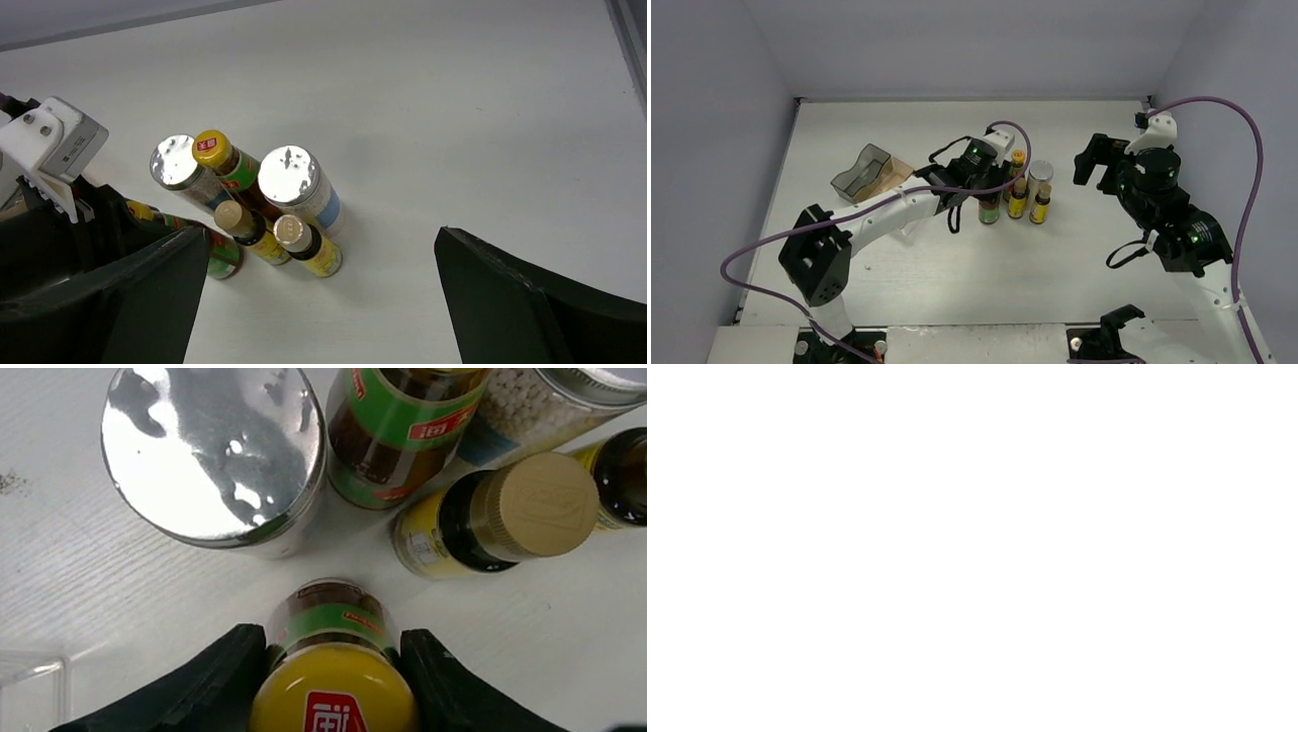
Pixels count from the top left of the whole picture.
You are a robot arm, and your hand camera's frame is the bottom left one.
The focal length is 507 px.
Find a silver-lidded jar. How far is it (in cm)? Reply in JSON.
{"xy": [213, 433], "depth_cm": 12.6}
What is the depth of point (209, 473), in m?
0.13
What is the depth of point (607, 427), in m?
0.28
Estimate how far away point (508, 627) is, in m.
0.28
